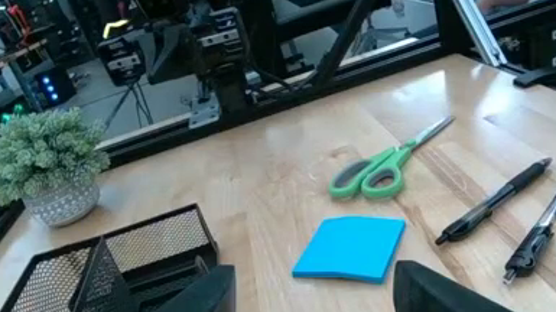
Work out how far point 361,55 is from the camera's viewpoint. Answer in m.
0.850 meters

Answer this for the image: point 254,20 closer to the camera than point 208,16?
No

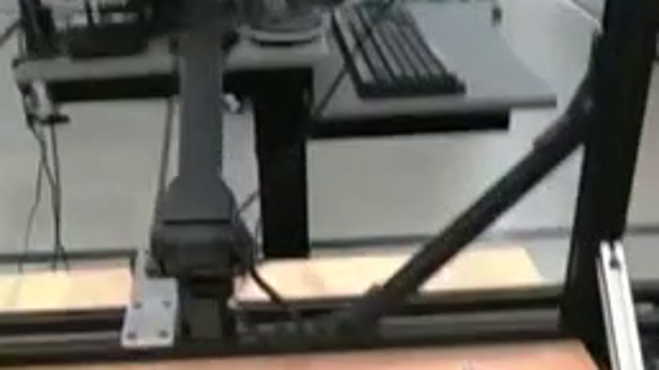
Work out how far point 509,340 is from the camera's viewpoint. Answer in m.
0.818 meters

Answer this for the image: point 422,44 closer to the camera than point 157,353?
No

